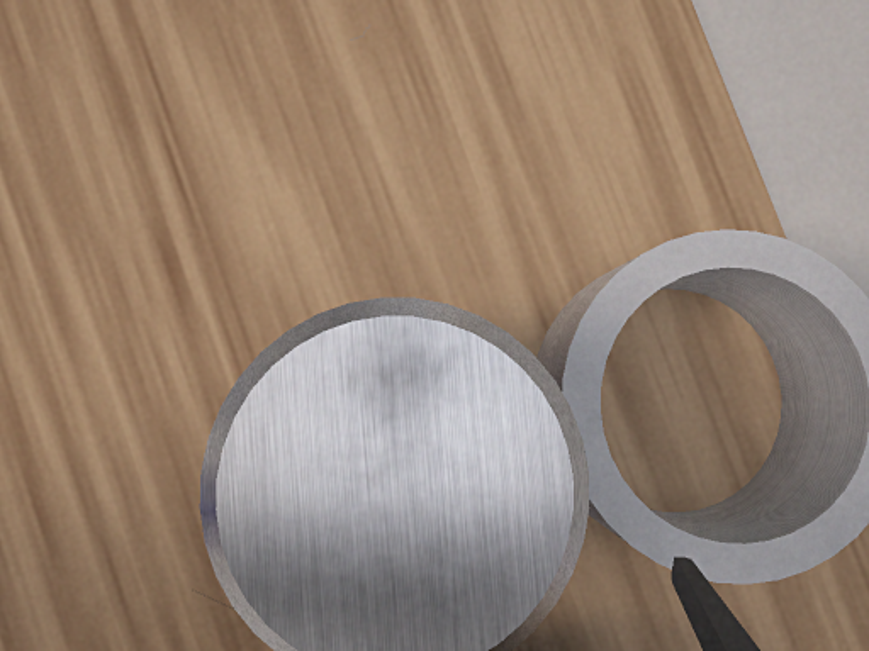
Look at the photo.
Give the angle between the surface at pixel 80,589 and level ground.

0 degrees

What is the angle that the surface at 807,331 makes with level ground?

90 degrees

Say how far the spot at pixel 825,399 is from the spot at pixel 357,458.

16.2 centimeters

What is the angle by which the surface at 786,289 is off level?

88 degrees

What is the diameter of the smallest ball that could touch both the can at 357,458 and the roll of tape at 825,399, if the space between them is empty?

0.8 centimeters

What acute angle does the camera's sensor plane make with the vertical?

85 degrees

